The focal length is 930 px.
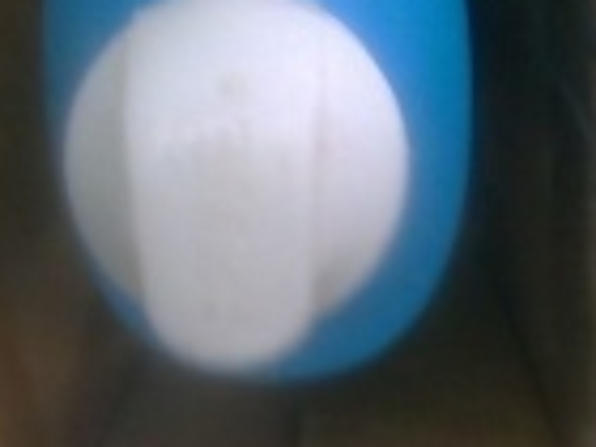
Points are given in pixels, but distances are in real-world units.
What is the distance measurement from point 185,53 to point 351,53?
18 mm

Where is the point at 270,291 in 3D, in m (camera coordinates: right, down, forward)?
(-0.003, 0.008, 0.111)

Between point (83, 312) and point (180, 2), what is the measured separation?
9.2 cm

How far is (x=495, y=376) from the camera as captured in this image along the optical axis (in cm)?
15.4

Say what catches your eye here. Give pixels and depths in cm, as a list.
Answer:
- white cap [232,176]: 10.5 cm
- blue bottle [257,78]: 10.3 cm

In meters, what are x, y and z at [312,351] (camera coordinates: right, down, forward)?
(0.002, 0.016, 0.117)

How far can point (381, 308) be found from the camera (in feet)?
0.387

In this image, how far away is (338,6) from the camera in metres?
0.105

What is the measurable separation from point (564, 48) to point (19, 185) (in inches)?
3.59

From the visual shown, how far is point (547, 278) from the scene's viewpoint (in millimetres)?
139

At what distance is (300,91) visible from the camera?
0.339 feet

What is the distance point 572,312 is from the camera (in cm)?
12.8

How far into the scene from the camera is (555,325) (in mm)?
136

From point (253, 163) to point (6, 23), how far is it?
83 mm

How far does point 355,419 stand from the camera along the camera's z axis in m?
0.150
